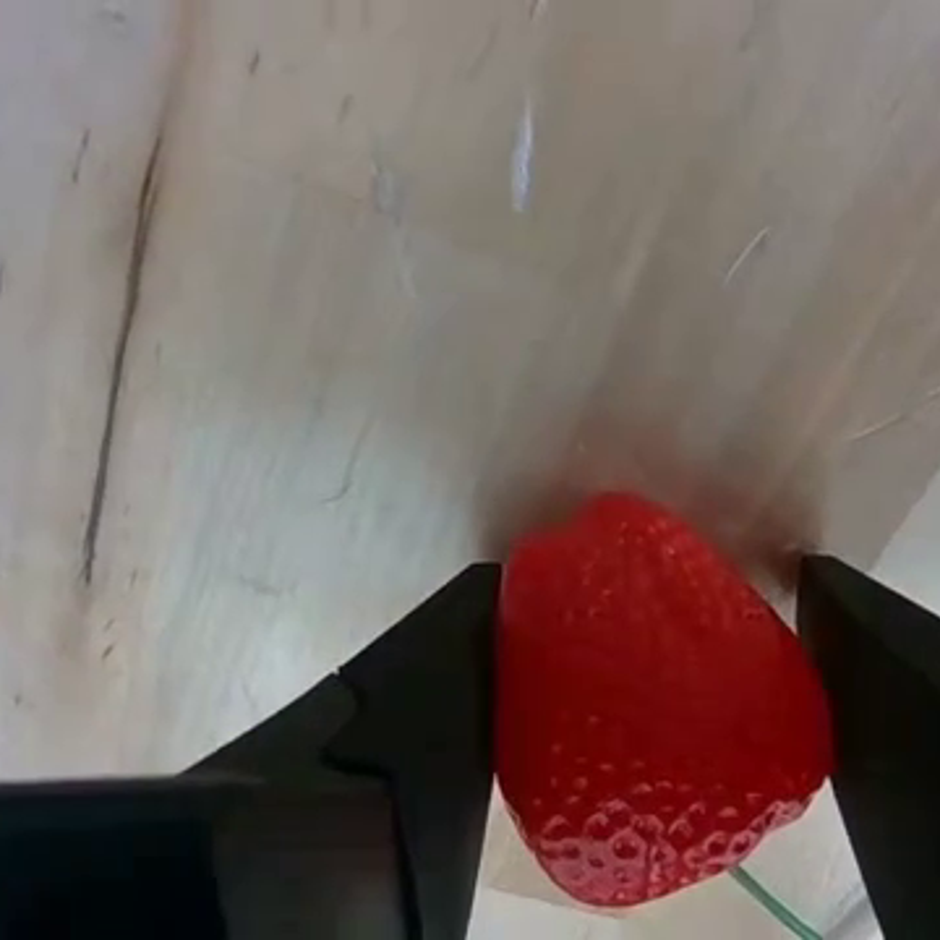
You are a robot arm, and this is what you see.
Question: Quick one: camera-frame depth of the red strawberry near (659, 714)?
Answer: 8.8 centimetres.

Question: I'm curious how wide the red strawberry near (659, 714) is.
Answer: 3.5 centimetres.

